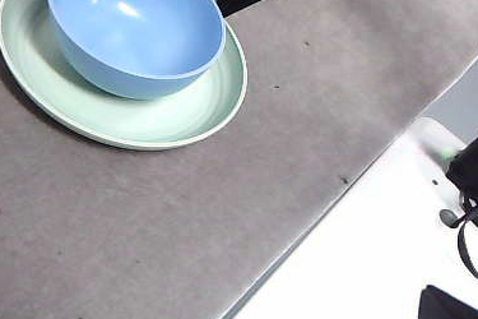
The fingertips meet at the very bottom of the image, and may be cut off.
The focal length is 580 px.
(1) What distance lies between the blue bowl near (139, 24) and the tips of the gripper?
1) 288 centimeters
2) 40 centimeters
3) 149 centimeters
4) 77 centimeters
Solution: 2)
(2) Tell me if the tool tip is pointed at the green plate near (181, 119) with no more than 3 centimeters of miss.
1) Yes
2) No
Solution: 2)
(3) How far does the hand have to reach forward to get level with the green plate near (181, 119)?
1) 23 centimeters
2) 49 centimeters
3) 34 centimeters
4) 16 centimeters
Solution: 3)
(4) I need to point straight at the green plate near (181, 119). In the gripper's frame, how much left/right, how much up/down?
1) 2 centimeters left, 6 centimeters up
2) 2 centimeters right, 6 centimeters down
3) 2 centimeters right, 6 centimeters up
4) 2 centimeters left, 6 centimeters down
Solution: 4)
